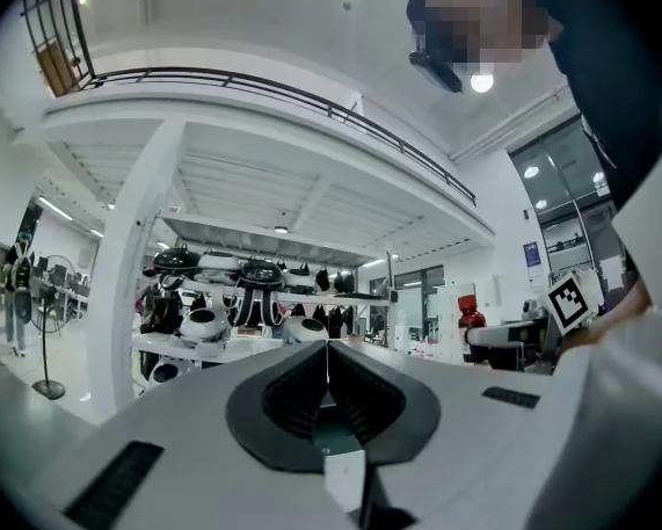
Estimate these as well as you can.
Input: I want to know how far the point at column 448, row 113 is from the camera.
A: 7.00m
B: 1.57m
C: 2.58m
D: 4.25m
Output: C
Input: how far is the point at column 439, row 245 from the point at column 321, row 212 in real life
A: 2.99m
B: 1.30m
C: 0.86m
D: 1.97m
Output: A
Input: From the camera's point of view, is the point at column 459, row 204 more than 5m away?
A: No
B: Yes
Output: A
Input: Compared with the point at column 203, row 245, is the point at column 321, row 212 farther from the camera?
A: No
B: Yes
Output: B
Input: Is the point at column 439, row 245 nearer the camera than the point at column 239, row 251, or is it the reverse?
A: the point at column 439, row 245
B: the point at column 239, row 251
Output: B
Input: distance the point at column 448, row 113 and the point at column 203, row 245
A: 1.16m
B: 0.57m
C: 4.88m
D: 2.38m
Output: C
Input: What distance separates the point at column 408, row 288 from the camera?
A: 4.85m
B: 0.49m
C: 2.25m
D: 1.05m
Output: A
